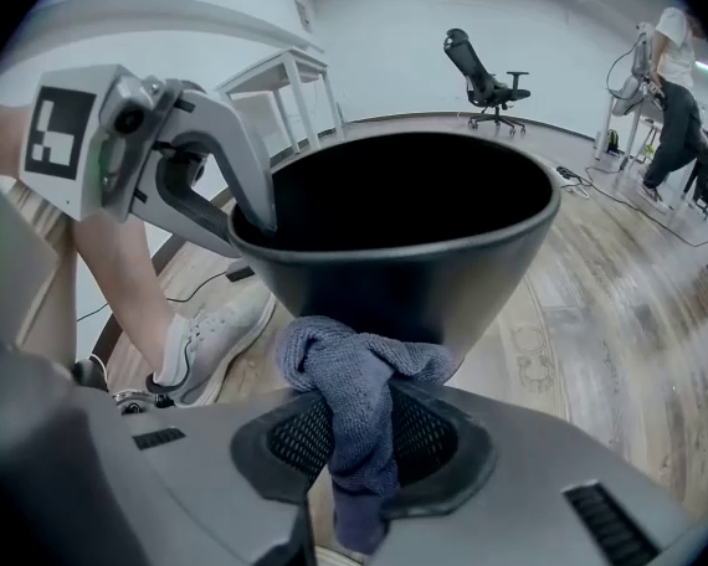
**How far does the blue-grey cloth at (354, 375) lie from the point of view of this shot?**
77 mm.

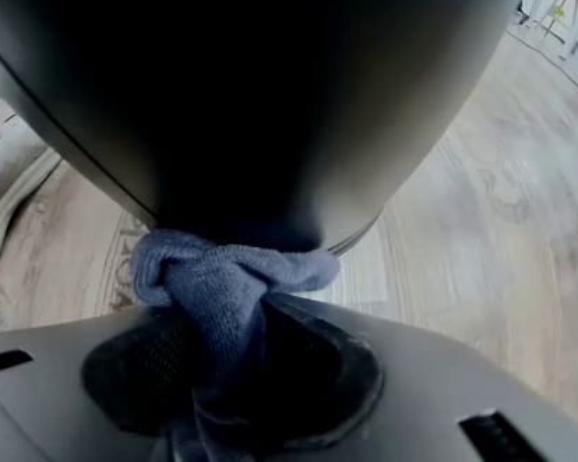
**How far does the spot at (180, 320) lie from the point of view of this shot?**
76 mm.

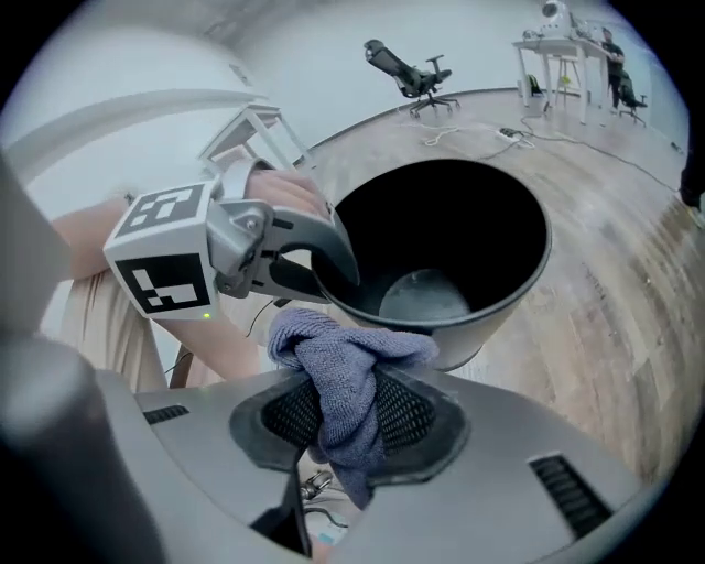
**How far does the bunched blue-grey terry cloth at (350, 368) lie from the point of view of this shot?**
79 mm.

